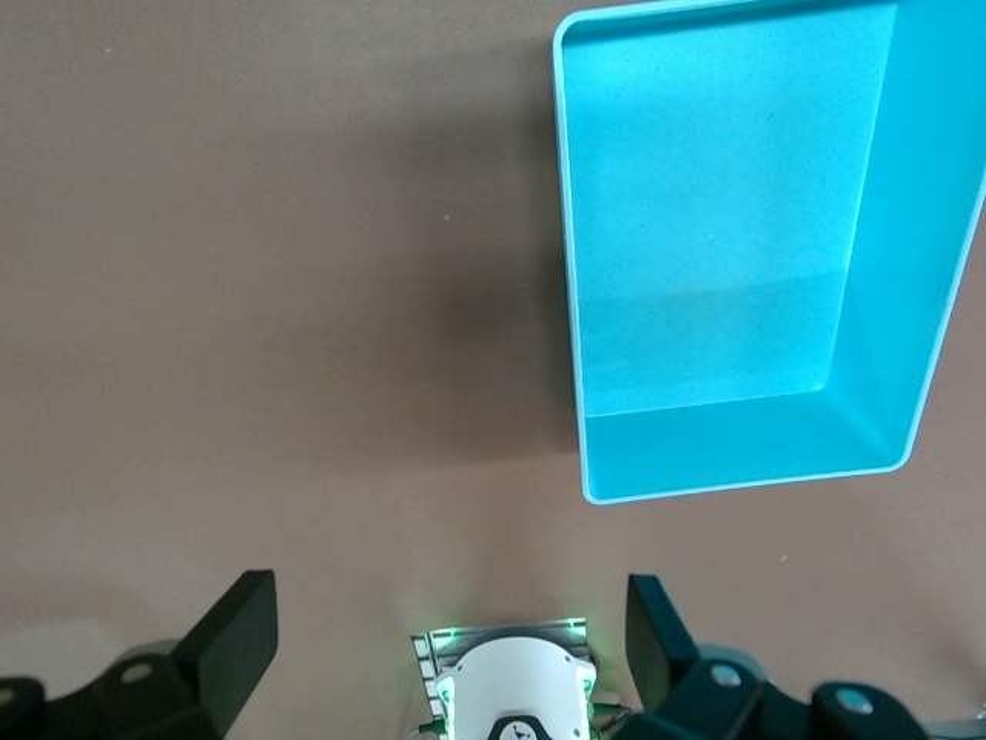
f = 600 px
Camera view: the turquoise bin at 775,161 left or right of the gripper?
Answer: Right!
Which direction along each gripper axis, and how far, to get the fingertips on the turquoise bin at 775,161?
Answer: 21.2 cm to the right; 17.9 cm up; 27.7 cm forward
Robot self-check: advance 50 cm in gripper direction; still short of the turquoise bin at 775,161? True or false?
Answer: false
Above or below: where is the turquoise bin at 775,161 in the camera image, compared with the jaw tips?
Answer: Above
